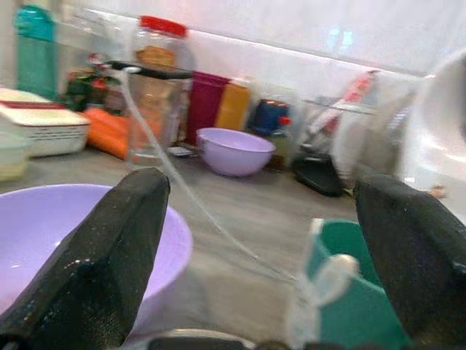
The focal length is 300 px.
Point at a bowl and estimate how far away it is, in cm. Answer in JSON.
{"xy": [231, 152], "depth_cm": 48.3}
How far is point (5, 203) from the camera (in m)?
0.20
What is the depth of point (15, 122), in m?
0.38
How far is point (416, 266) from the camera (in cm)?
6.9
